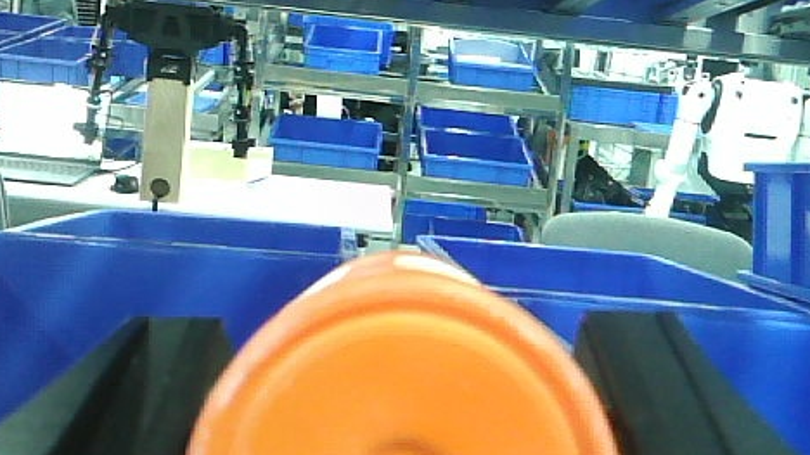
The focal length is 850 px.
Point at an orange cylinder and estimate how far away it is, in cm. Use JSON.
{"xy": [404, 431], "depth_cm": 8.5}
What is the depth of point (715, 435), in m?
0.090
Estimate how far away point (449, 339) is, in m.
0.087
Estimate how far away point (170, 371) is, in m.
0.108
